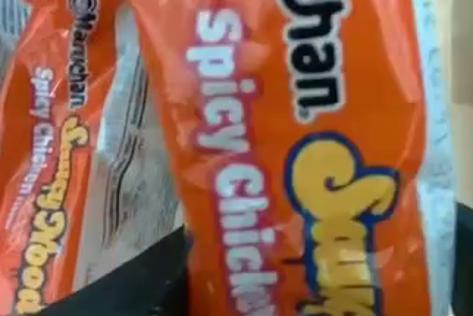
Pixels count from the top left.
[request] Find the gripper displacement, left-right and up-down in the camera view, that aligns it with the packet at (300, 133).
[reply] left by 1.0cm, up by 3.3cm
[request] Depth to the packet at (300, 133), please.
[reply] 6.5cm
